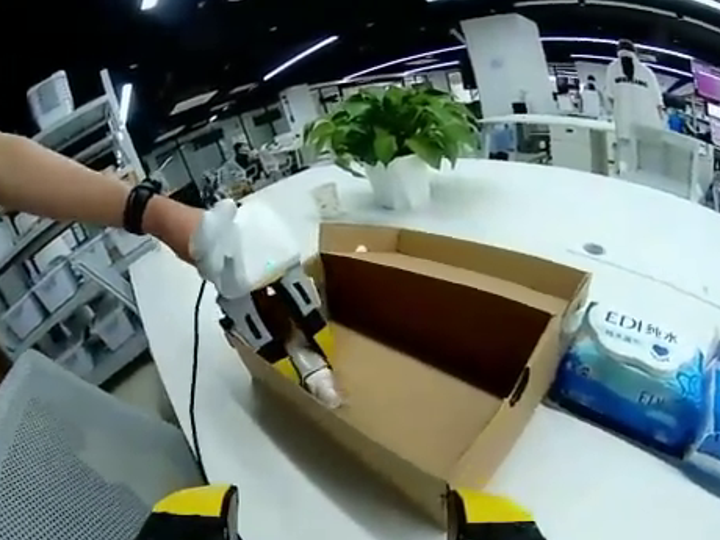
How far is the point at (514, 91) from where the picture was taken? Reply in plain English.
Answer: The point at (514, 91) appears at a camera distance of 422 cm.
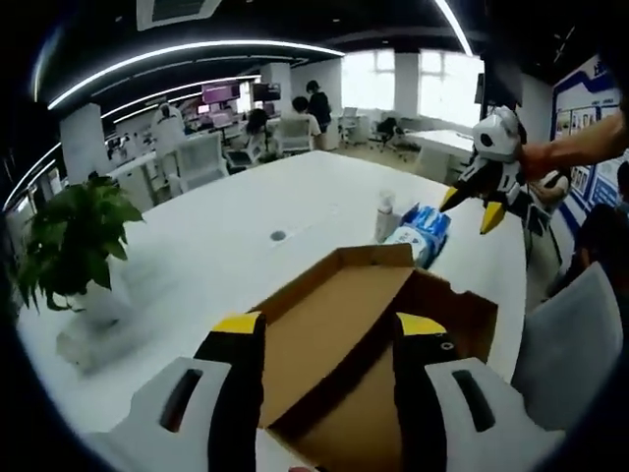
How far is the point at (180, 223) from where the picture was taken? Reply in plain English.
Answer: The point at (180, 223) appears at a camera distance of 58 cm.
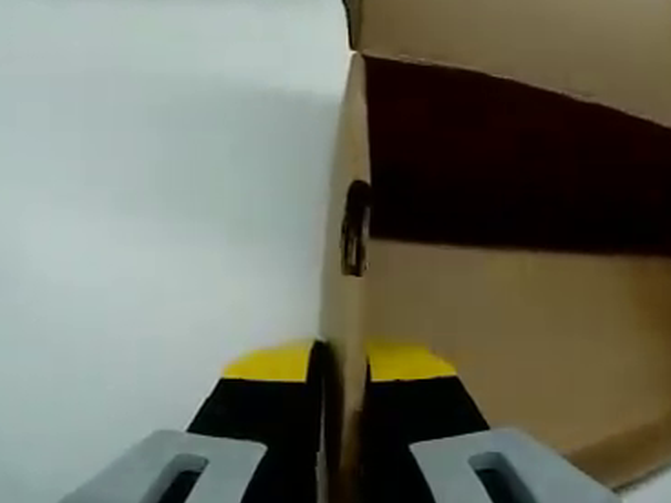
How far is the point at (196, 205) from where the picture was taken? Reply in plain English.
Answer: The point at (196, 205) appears at a camera distance of 20 cm.
